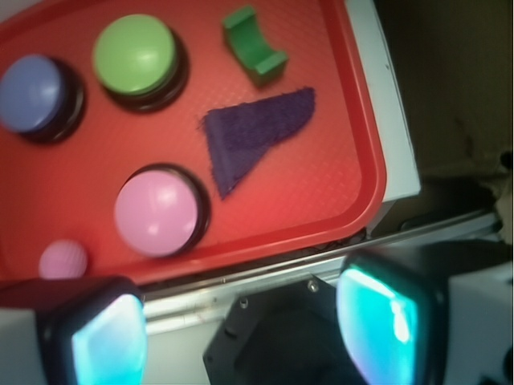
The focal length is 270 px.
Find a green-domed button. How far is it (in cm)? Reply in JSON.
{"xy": [134, 56], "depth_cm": 21.9}
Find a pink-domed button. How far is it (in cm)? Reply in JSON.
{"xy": [161, 208], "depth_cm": 21.9}
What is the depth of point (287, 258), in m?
0.243
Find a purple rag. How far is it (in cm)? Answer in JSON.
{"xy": [243, 130], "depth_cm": 23.8}
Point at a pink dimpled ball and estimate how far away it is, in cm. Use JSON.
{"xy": [63, 261], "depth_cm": 22.4}
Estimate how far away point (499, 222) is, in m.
0.234
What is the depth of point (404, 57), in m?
0.248
